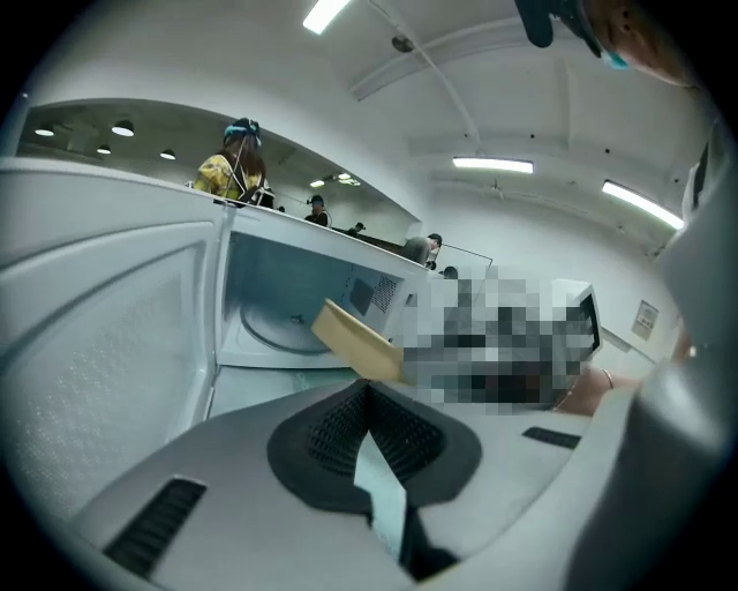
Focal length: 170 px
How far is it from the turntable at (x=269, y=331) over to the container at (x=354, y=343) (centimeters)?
21.4

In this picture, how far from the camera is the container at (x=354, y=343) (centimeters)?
19.3

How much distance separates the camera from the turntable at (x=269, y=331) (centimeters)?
31.1

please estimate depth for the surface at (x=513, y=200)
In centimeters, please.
263.1

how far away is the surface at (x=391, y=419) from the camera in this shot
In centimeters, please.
7.9

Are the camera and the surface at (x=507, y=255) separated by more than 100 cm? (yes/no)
Yes

